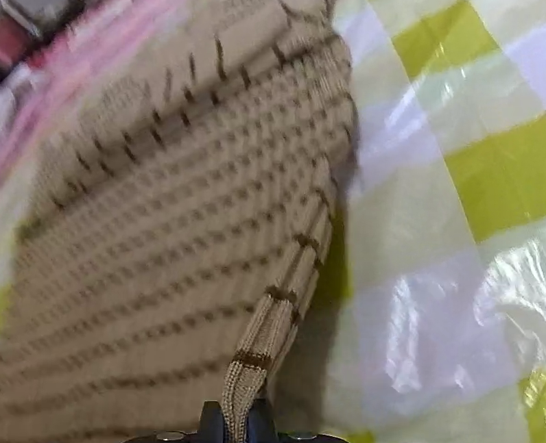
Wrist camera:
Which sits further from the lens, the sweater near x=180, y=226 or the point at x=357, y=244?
The sweater near x=180, y=226.
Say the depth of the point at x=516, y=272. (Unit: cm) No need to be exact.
17cm.
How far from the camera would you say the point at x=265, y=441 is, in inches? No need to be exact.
4in.
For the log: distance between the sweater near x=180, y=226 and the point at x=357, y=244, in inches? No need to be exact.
5in.
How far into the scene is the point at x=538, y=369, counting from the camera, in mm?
145mm.
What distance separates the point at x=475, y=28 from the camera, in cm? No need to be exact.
26cm.
